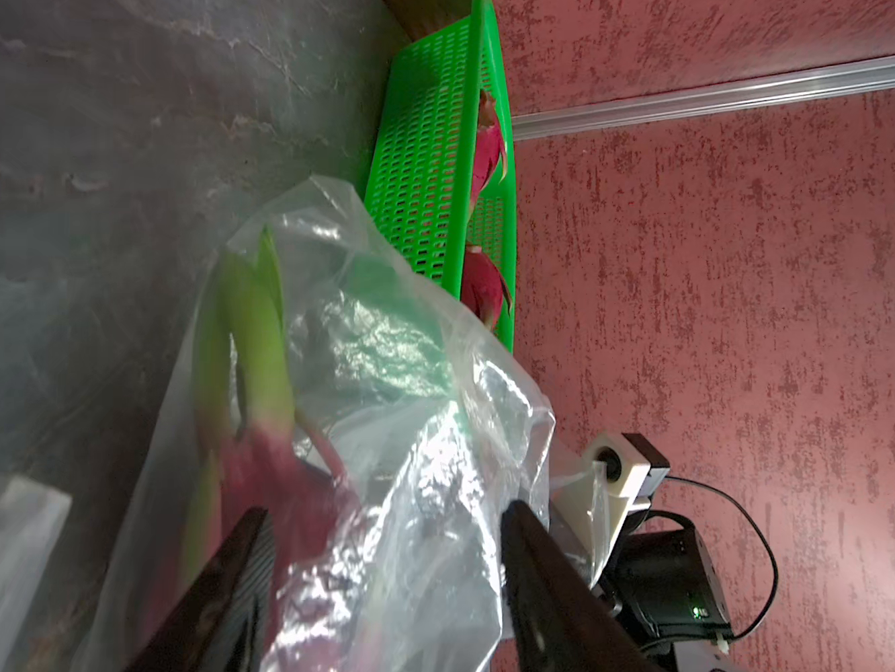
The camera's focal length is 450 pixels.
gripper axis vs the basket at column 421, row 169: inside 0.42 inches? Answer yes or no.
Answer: no
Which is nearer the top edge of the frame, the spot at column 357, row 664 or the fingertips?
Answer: the fingertips
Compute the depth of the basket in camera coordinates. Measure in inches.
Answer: 13.4 inches
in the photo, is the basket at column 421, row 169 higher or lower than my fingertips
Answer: higher
